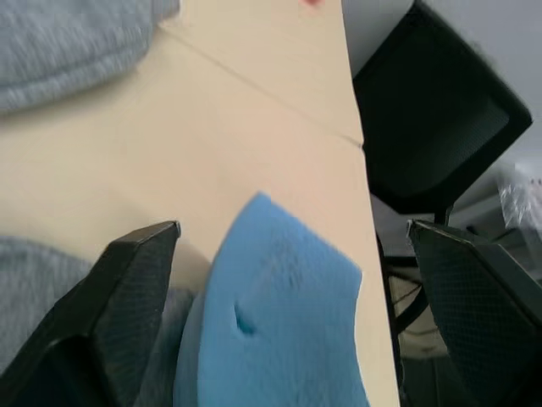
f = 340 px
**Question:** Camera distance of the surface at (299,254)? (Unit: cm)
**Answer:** It's about 11.8 centimeters away.

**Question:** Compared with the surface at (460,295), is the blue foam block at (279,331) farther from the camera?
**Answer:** yes

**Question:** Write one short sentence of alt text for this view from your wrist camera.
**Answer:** A blue object and grey fabric rest on a pale tabletop, with a black chair-like object off to the right.

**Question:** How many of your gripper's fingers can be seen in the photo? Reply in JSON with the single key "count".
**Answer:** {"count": 2}

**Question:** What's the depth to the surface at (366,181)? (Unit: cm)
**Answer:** Approximately 30.7 centimeters.

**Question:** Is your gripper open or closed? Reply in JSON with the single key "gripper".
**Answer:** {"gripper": "open"}

